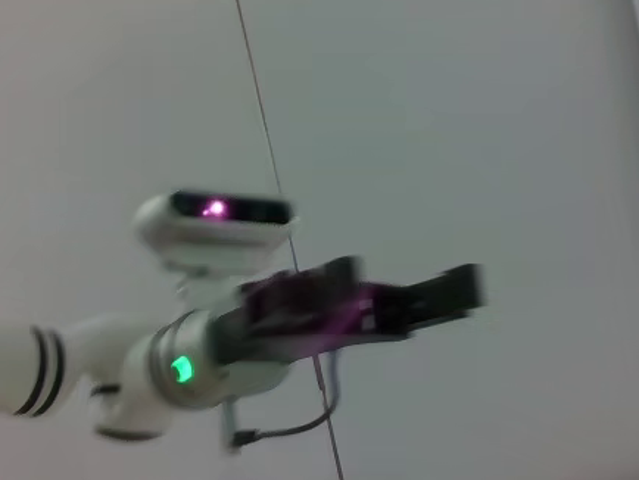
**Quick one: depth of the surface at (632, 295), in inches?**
33.3 in

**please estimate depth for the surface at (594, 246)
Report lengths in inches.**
33.2 in

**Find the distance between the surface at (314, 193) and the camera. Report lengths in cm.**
82.3 cm

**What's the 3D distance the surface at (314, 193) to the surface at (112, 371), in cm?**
34.9 cm

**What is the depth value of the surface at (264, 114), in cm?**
82.1 cm

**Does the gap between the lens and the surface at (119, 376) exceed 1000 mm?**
no

